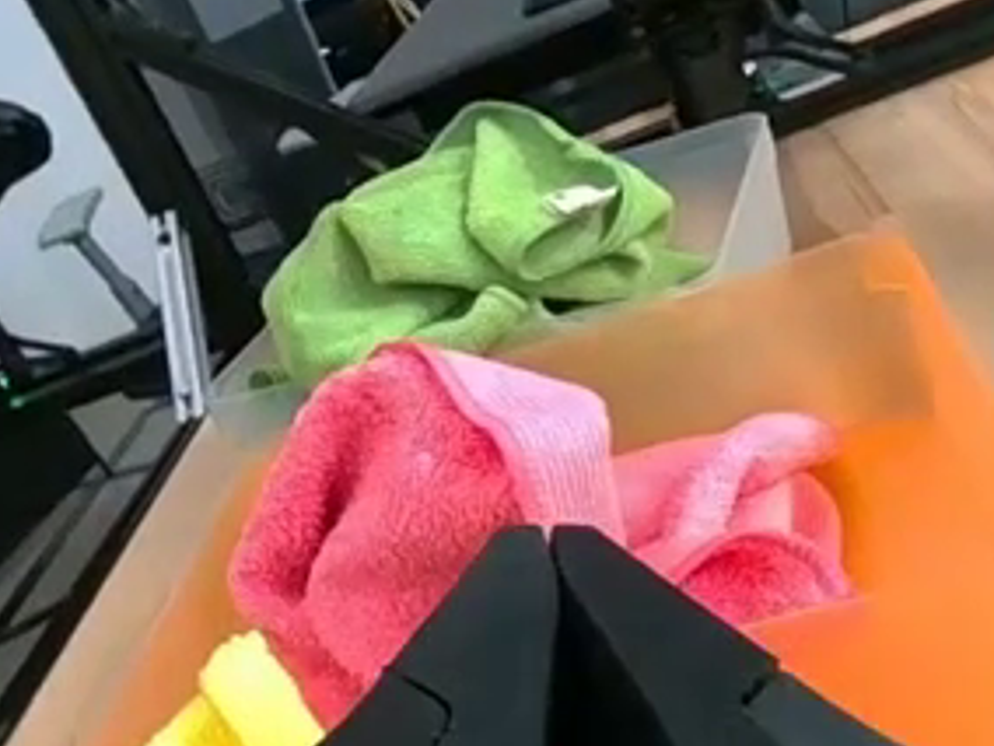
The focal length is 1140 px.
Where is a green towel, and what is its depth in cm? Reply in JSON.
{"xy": [519, 222], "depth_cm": 45.7}
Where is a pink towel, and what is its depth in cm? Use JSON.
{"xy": [722, 502], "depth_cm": 33.8}
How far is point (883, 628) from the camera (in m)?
0.24
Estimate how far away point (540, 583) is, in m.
0.09
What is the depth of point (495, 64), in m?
1.12
